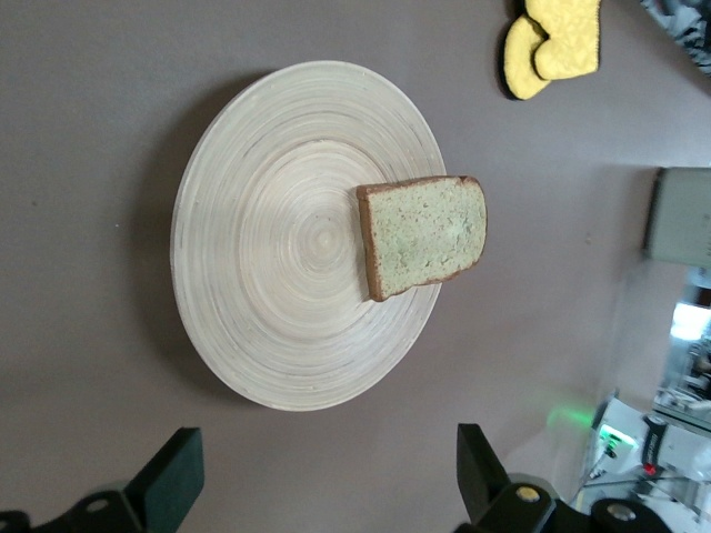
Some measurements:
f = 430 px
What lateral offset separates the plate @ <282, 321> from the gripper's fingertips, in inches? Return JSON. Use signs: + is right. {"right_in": -2.3}
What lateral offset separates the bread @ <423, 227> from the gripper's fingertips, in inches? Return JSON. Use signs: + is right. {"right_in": 3.0}
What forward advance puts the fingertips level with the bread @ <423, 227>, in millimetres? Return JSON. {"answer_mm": 278}
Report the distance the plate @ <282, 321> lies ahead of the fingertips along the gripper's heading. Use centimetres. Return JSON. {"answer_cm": 21.6}
